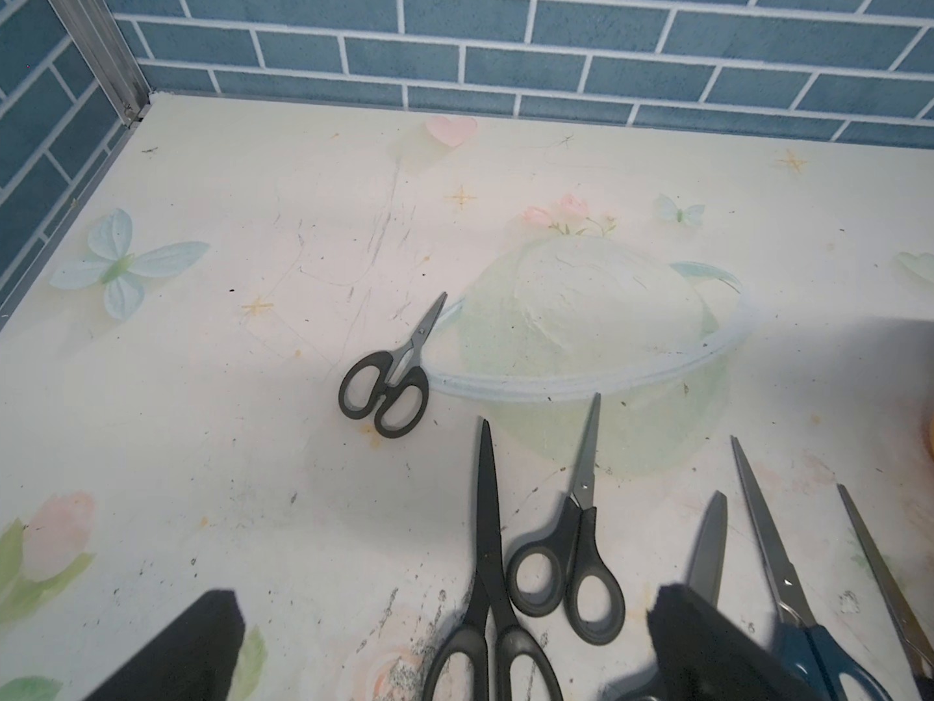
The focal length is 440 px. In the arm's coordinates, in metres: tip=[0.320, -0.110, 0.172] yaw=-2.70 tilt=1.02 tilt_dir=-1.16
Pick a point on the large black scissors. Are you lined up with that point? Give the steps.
Large black scissors: pixel (512, 644)
Going straight down, the gripper lands at: (430, 614)
Error right in the image ≈ 0.042 m
Error up in the image ≈ -0.013 m
Image right, in the arm's axes = (cos(yaw), sin(yaw)) = (cos(-2.70), sin(-2.70)) = (-0.904, -0.427)
Image up, in the arm's axes = (-sin(yaw), cos(yaw)) = (0.427, -0.904)
Move = error right × image right + error up × image up = 0.042 × (-0.904, -0.427) + (-0.013) × (0.427, -0.904) = (-0.044, -0.006) m
Target = tip + move = (0.320, -0.110) + (-0.044, -0.006) = (0.276, -0.116) m
Length of the move = √((-0.044)² + (-0.006)²) = 0.044 m
Lined up (within 0.02 m)? 0.044 ≥ 0.02, so no
